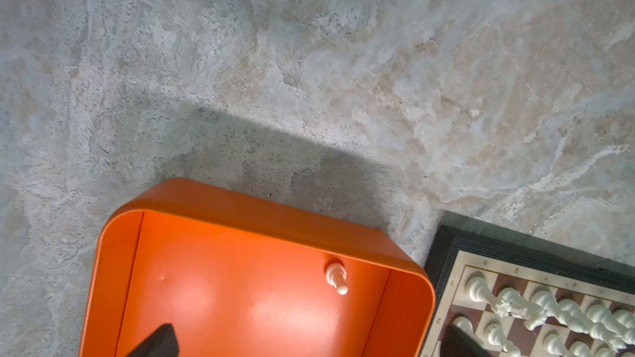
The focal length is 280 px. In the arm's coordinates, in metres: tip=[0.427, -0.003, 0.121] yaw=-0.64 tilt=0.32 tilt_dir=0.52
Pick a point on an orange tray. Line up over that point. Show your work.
Orange tray: pixel (260, 211)
Where the gripper would land: (285, 226)
Error right in the image ≈ -0.017 m
Error up in the image ≈ 0.019 m
Image right, in the arm's axes = (cos(yaw), sin(yaw)) = (cos(-0.64), sin(-0.64)) = (0.802, -0.597)
Image up, in the arm's axes = (-sin(yaw), cos(yaw)) = (0.597, 0.802)
Move = error right × image right + error up × image up = -0.017 × (0.802, -0.597) + 0.019 × (0.597, 0.802) = (-0.002, 0.025) m
Goal = tip + move = (0.427, -0.003) + (-0.002, 0.025) = (0.425, 0.022) m
Distance to move = √((-0.002)² + 0.025²) = 0.025 m
Already lined up (within 0.02 m)? 0.025 ≥ 0.02, so no
